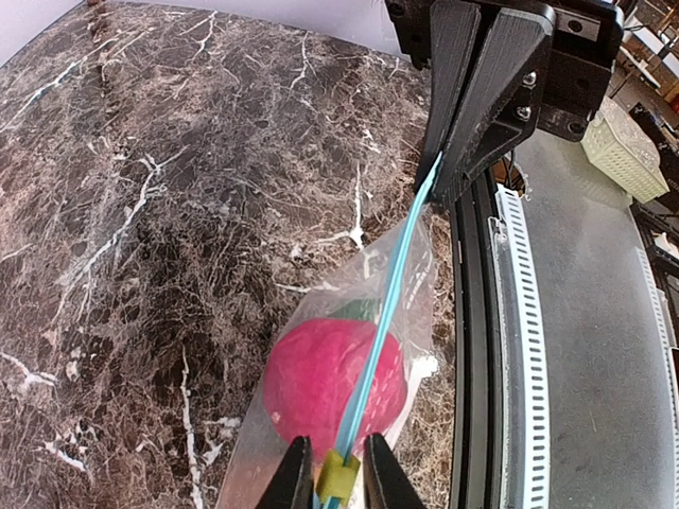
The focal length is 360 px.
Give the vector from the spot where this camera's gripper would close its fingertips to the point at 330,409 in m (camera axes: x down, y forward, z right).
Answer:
(0.008, 0.047, -0.002)

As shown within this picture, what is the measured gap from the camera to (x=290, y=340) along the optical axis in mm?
166

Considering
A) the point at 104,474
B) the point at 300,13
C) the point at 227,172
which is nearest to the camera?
the point at 104,474

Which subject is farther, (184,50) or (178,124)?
(184,50)

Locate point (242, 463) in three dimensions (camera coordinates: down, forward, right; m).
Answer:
(0.154, 0.235, -0.065)

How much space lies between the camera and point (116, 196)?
0.31 meters

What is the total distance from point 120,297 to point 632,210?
0.91 metres

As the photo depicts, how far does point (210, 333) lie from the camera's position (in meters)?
0.28

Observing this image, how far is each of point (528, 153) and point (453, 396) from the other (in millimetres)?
453

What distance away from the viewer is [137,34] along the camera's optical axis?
45.0 cm

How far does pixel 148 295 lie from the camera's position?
279mm

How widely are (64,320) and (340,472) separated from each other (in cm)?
27.7

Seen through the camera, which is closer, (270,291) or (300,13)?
(270,291)

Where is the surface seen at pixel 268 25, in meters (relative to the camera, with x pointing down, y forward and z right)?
(-0.397, 0.537, -0.106)

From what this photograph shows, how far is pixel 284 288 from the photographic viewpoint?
1.038 ft

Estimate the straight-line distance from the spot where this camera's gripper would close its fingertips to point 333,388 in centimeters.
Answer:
5.0

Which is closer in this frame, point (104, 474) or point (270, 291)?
point (104, 474)

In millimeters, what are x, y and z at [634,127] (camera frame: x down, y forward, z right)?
(-302, 610, 718)

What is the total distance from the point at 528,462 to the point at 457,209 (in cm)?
30.4

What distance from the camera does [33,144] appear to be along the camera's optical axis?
1.021 ft

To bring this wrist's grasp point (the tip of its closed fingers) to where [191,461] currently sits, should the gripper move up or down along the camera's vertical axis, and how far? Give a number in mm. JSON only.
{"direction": "down", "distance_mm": 98}

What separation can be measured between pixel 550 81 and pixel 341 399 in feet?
0.53

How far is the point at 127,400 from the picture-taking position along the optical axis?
0.769ft

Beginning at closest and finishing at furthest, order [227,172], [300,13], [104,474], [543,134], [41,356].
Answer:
[104,474], [41,356], [227,172], [300,13], [543,134]

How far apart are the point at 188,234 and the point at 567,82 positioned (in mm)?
307

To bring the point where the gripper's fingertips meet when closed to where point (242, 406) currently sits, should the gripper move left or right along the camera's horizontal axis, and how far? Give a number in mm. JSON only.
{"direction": "left", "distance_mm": 70}

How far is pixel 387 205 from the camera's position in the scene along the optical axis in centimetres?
39.6
